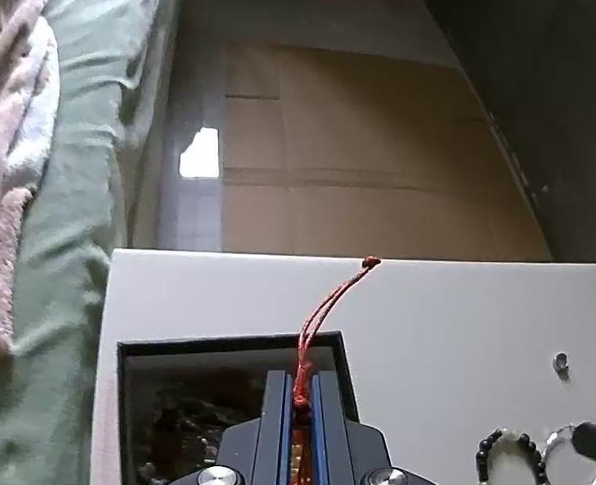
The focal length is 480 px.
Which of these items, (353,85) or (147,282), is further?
(353,85)

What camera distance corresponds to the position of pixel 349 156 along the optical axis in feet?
3.330

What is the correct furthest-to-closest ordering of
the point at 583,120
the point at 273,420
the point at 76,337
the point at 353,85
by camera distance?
1. the point at 353,85
2. the point at 583,120
3. the point at 76,337
4. the point at 273,420

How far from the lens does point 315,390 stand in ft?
0.364

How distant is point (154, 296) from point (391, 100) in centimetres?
101.3

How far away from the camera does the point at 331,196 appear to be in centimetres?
94.4

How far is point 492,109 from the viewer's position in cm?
117.6

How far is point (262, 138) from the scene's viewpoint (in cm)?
100.9

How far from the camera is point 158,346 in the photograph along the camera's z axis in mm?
206

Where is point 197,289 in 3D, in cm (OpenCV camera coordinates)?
(-6.1, 2.9, 28.7)

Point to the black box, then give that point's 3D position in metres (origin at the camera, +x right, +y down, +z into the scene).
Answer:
[233,355], at (-0.030, 0.053, 0.220)

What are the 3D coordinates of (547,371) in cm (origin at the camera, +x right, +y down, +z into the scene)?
(17.3, 8.8, 29.3)

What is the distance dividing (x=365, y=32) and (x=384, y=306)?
123.2cm

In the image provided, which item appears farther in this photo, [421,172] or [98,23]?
[421,172]

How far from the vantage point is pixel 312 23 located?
1310mm

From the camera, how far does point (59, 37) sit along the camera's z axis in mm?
422

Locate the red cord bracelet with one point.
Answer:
(300,456)

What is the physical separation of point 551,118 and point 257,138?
2.150 feet

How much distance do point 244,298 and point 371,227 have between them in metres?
0.653
